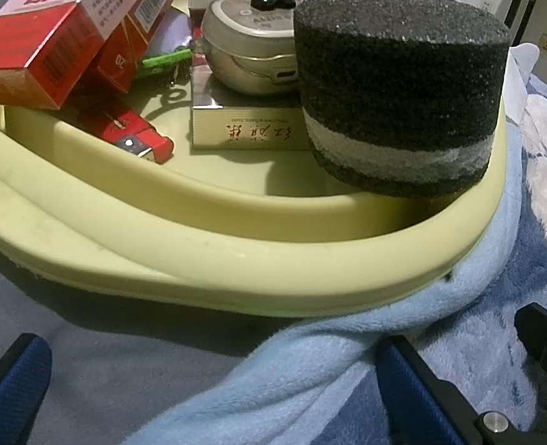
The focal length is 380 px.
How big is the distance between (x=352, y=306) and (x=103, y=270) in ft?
0.196

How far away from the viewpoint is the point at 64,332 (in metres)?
0.100

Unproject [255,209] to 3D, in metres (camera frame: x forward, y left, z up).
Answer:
(0.102, 0.005, 0.004)

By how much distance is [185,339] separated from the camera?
106mm

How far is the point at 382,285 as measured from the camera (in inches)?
3.50

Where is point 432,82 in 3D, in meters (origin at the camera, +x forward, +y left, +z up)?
(0.082, -0.039, 0.033)

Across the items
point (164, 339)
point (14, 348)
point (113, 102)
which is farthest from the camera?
point (113, 102)

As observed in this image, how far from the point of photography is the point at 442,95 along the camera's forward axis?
8.4cm

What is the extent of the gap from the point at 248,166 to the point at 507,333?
12.0 centimetres

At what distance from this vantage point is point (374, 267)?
3.50 inches

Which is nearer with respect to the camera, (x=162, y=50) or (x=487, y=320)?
(x=487, y=320)

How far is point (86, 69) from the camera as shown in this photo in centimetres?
12.0

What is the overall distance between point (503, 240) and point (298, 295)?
0.278 ft

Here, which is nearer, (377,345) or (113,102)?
(377,345)

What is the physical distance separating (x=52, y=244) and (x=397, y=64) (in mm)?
93

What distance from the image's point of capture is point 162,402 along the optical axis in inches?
3.69

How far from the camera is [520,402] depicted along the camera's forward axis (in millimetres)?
100

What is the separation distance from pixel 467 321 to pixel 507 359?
2.2cm

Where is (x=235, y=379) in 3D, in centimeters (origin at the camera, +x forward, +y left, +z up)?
(8.8, 0.8, -3.8)

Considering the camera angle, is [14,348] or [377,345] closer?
[14,348]

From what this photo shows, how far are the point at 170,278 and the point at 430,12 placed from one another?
10.0 centimetres

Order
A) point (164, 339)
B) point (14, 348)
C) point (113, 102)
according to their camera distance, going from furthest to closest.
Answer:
point (113, 102), point (164, 339), point (14, 348)

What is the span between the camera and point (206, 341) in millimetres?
107
